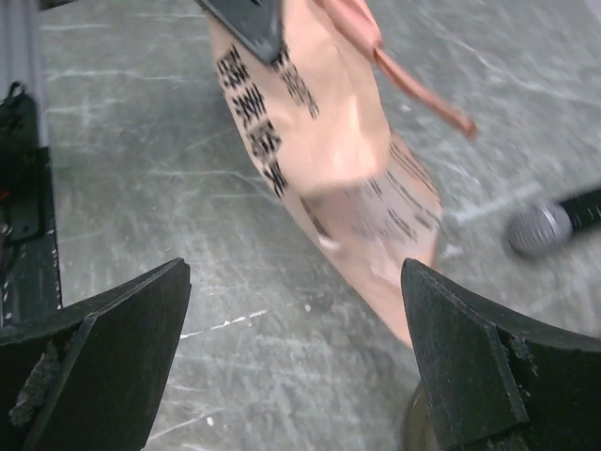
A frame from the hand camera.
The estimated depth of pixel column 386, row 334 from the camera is 36 cm.
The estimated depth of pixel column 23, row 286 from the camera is 40 cm.
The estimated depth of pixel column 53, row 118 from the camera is 47 cm.
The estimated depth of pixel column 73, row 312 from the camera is 9 cm.
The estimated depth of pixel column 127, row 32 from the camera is 50 cm.
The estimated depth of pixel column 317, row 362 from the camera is 36 cm.
